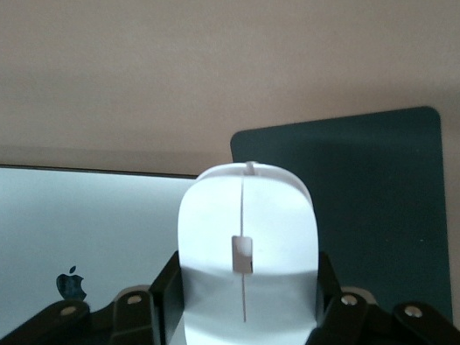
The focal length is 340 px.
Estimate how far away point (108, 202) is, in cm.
29.1
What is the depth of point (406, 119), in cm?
25.8
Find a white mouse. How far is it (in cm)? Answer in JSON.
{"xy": [247, 228], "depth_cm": 12.6}
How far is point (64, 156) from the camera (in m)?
0.301
